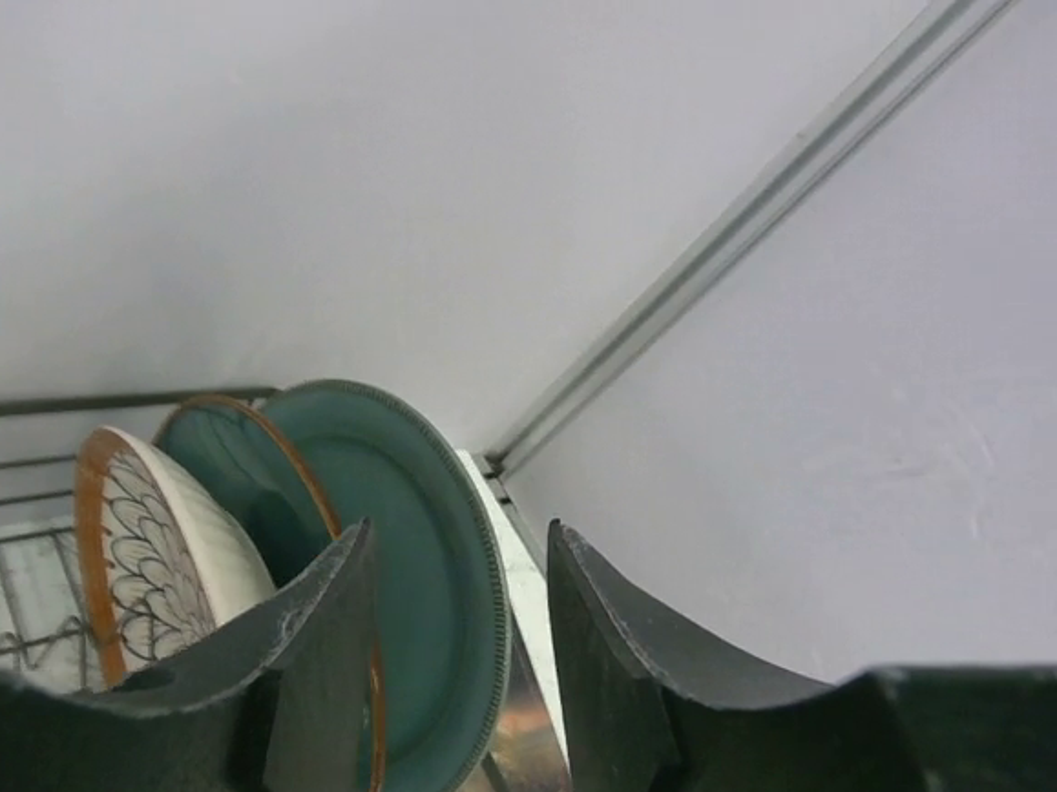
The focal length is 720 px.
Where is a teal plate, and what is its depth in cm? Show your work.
Position in the image: (386, 466)
Edge pixels: (353, 384), (460, 784)
Size in the image = sqrt((460 - 353)^2 + (784 - 384)^2) = 414 px
Physical size: about 18.4 cm
Distance = focal length * physical size / size in the image = 720 * 18.4 / 414 = 32.0 cm
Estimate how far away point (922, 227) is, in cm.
47.3
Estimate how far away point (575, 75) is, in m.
0.336
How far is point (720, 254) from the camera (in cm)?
55.2
